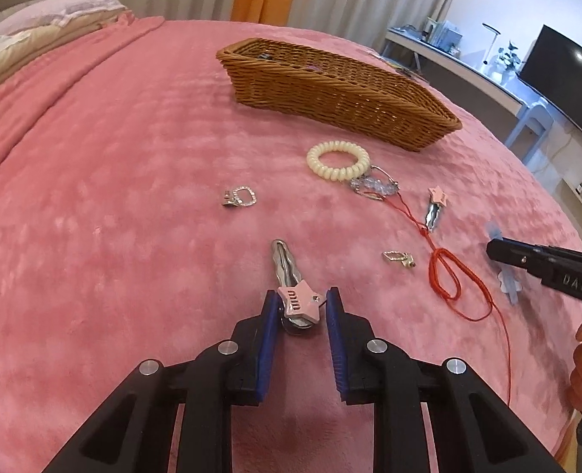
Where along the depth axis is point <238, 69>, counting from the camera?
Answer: I'd say 21.8 centimeters.
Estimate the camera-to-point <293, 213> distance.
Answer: The camera is 17.1 centimeters from point <293, 213>.
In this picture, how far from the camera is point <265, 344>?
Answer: Approximately 8.1 centimeters.
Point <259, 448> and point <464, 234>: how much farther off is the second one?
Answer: It's 12.2 centimeters farther away.
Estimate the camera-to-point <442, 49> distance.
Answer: Maybe 149.2 centimeters.
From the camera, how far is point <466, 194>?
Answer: Maybe 25.1 centimeters.
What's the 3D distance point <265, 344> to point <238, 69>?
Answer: roughly 24.7 centimeters
